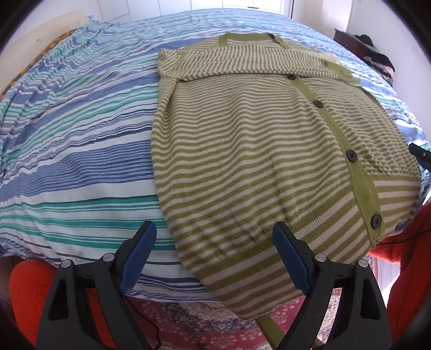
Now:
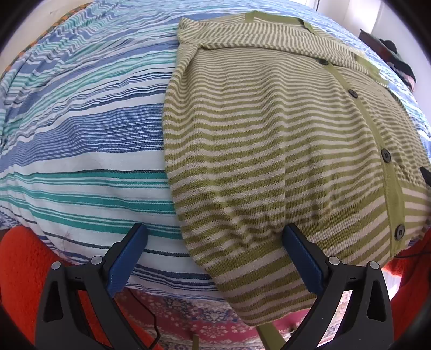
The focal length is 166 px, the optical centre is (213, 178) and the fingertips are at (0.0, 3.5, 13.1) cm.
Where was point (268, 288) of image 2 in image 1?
[251, 286]
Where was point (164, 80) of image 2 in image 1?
[150, 116]
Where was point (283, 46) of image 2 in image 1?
[252, 69]
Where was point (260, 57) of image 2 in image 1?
[230, 85]
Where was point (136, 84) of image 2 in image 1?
[126, 122]
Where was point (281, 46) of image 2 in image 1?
[250, 69]
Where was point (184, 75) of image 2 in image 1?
[166, 111]
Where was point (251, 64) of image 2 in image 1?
[222, 94]
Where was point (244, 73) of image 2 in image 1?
[215, 104]
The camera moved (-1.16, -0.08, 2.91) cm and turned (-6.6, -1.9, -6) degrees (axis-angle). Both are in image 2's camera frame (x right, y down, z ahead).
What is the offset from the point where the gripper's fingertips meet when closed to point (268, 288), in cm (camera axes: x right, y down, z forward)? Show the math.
Match in image 1: (251, 286)
Lens distortion: too large to triangulate
Depth ≈ 8.4 cm
Right of the camera ≈ 3.5 cm
Down from the camera ≈ 7.0 cm
Offset = (right, down, depth) − fingertips = (3.5, 7.0, 8.4) − (0.0, 3.5, 13.1) = (3.5, 3.5, -4.7) cm
Between the fingers? no
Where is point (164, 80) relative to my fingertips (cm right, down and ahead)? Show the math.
Match in image 1: (150, 116)
Lens distortion: too large to triangulate
Depth ≈ 14.5 cm
Right of the camera ≈ -5.1 cm
Down from the camera ≈ -10.1 cm
Offset = (right, down, depth) − fingertips = (-5.1, -10.1, 14.5) − (0.0, 3.5, 13.1) = (-5.1, -13.6, 1.4) cm
Between the fingers? no
